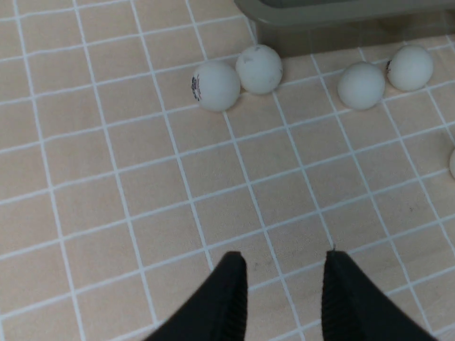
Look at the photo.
1. need width of the ball at (215, 81)
[A] 2.7 centimetres
[B] 3.8 centimetres
[C] 1.9 centimetres
[D] 5.5 centimetres
B
2. The ball at (215, 81) — depth?
[A] 33.4 centimetres
[B] 22.4 centimetres
A
